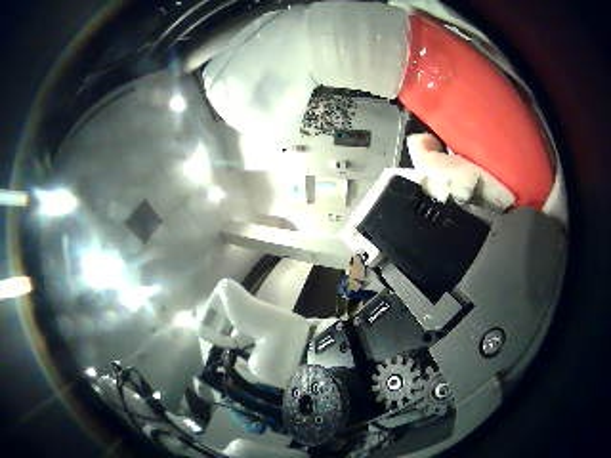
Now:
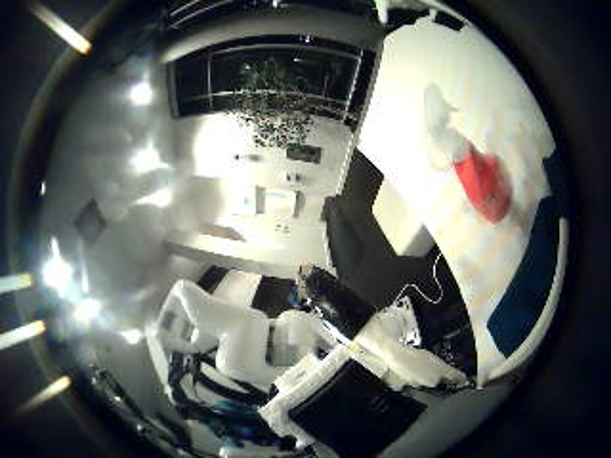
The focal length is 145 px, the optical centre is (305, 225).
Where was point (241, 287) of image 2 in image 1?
[291, 277]
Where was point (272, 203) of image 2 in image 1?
[322, 192]
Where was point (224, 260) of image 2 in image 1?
[277, 249]
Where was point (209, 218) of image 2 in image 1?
[262, 209]
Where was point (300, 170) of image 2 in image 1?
[350, 156]
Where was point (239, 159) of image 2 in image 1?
[286, 150]
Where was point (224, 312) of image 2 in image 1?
[263, 313]
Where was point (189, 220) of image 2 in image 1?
[244, 211]
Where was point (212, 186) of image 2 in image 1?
[264, 177]
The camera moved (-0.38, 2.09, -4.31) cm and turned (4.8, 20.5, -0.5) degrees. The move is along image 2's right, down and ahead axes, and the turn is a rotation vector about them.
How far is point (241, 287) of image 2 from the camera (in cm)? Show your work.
In image 1: (291, 277)
Lens distortion: too large to triangulate
Depth by eye: about 355.3 cm
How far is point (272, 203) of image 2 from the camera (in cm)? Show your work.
In image 1: (322, 192)
Lens distortion: small
With the camera's turn undone = (322, 192) rotated by (-4.8, -20.5, 0.5) degrees = (270, 204)
Parallax in x = 270 - 272 = -2 px, too small to triangulate
Depth by eye: about 331.0 cm
